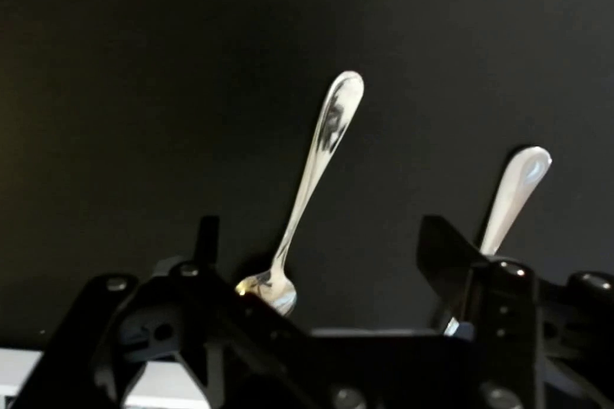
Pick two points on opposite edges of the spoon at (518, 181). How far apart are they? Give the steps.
Real size ≈ 5.7 cm
Edge pixels: (482, 239), (540, 147)
Size in the image = √((540 − 482)² + (239 − 147)²) = 109 px
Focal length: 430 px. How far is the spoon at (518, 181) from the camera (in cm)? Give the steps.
Distance from the camera = focal length × real size ÷ size in the image = 430 × 5.7 ÷ 109 = 22.5 cm
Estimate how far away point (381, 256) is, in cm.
25.4
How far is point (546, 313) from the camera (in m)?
0.11
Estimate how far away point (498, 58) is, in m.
0.21
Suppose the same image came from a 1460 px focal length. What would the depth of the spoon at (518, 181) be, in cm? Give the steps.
Distance from the camera = focal length × real size ÷ size in the image = 1460 × 5.7 ÷ 109 = 76.3 cm
